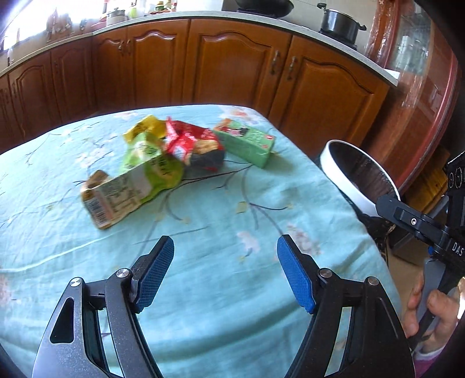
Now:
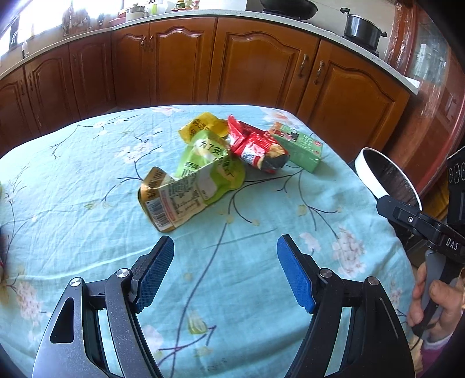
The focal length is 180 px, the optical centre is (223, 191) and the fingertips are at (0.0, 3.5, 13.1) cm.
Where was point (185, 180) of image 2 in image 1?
[116, 181]
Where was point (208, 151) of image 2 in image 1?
[144, 152]
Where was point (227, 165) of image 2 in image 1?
[164, 165]
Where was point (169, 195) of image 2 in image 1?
[105, 195]
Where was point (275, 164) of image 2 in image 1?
[212, 161]
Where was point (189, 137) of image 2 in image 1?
[132, 140]
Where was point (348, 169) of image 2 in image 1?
[308, 163]
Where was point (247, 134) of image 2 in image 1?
[180, 132]
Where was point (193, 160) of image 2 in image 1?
[131, 162]
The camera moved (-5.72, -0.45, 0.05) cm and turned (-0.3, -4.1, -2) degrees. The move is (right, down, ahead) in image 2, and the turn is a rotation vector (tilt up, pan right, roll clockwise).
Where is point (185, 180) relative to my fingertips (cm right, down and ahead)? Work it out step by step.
In image 1: (116, 181)
Lens distortion: too large to triangulate
Depth by eye ≈ 15.5 cm
Right of the camera = (x − centre x) × depth / focal length = (185 − 223) × 15.5 / 180 = -3.3 cm
Down from the camera = (y − centre y) × depth / focal length = (180 − 191) × 15.5 / 180 = -0.9 cm
From the fingertips = (right, down, depth) − fingertips = (-3.3, -0.9, 15.5) − (0.0, 3.5, 13.1) = (-3.3, -4.4, 2.4) cm
If I closed now, would that point be between the fingertips? no
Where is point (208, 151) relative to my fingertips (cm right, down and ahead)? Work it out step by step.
In image 1: (144, 152)
Lens distortion: too large to triangulate
Depth by eye ≈ 18.8 cm
Right of the camera = (x − centre x) × depth / focal length = (208 − 223) × 18.8 / 180 = -1.6 cm
Down from the camera = (y − centre y) × depth / focal length = (151 − 191) × 18.8 / 180 = -4.2 cm
From the fingertips = (right, down, depth) − fingertips = (-1.6, -4.2, 18.8) − (0.0, 3.5, 13.1) = (-1.6, -7.7, 5.7) cm
If I closed now, would that point be between the fingertips? no
